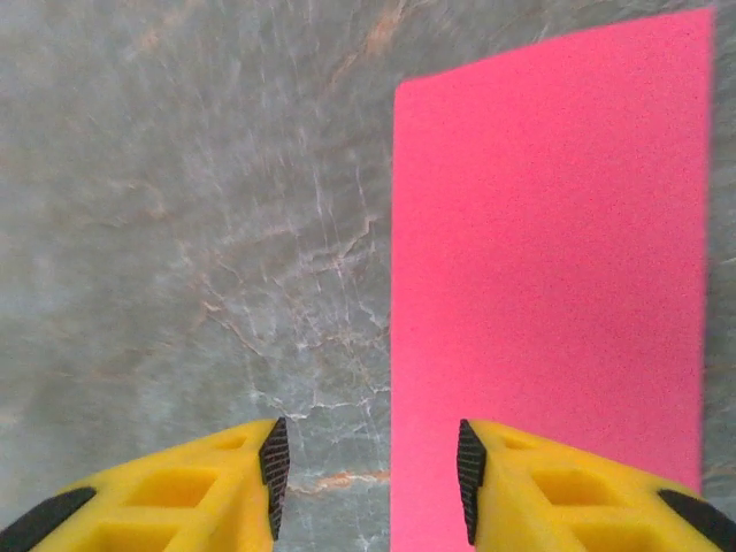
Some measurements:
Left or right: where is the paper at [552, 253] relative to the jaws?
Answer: Hmm, right.
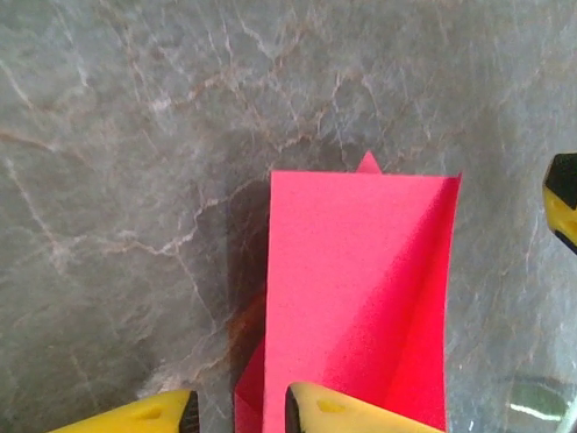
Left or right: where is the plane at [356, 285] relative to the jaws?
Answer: Hmm, right.
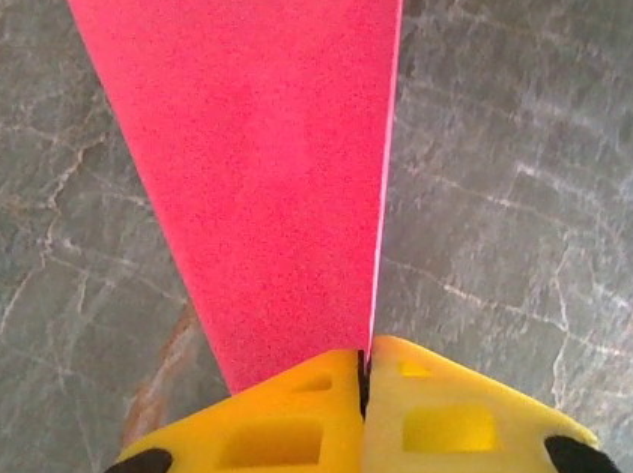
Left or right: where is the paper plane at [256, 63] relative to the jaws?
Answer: Hmm, left.
